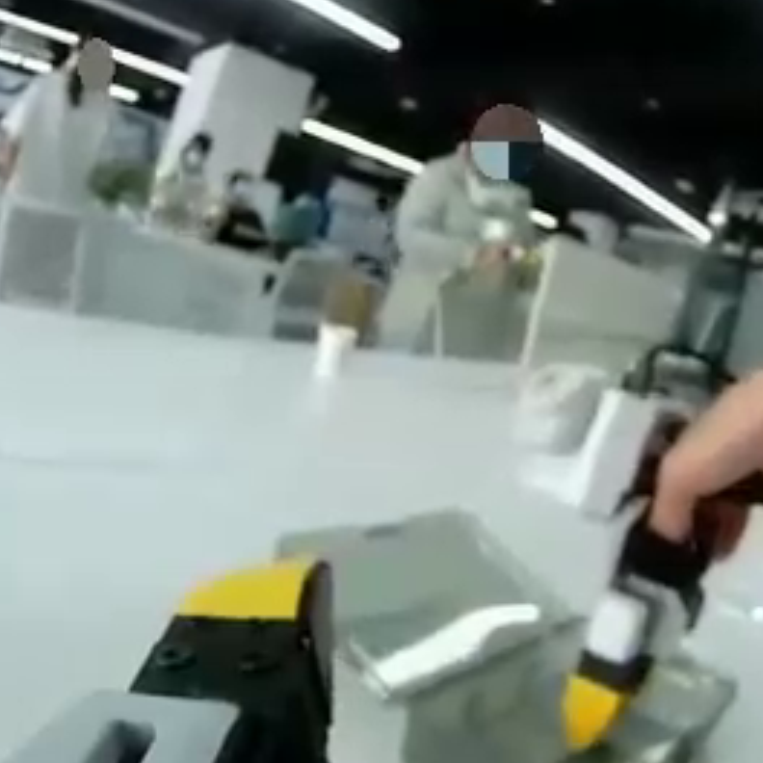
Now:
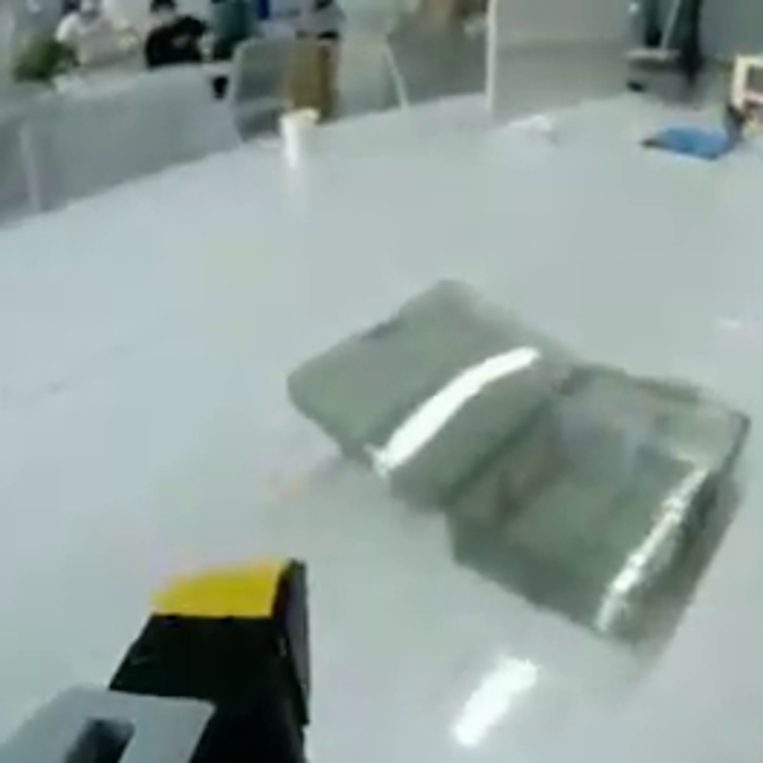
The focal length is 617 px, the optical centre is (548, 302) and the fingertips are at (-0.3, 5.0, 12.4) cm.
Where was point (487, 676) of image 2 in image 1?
out of view
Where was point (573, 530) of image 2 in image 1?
out of view
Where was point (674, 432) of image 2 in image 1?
[656, 692]
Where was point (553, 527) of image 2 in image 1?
[516, 757]
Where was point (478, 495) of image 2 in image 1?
[445, 704]
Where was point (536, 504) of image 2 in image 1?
[502, 732]
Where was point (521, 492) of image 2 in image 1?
[489, 718]
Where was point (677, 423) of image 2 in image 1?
[660, 684]
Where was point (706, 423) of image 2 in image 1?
[691, 687]
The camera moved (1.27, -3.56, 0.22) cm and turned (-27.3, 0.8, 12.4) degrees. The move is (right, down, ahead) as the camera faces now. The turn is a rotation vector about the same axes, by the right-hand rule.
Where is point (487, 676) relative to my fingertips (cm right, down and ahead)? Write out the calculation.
In image 1: out of view, so can't triangulate
Estimated depth ≈ 24.9 cm
Right of the camera ≈ -2.9 cm
Down from the camera ≈ 17.5 cm
From the fingertips = (right, down, depth) - fingertips = (-2.9, 17.5, 24.9) - (-0.3, 5.0, 12.4) = (-2.6, 12.5, 12.5) cm
Would the fingertips close on that exact spot? no
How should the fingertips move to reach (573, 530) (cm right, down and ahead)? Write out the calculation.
In image 1: out of view, so can't triangulate
Estimated depth ≈ 32.3 cm
Right of the camera ≈ 1.4 cm
Down from the camera ≈ 12.5 cm
From the fingertips = (right, down, depth) - fingertips = (1.4, 12.5, 32.3) - (-0.3, 5.0, 12.4) = (1.7, 7.5, 19.9) cm
Would the fingertips close on that exact spot? no
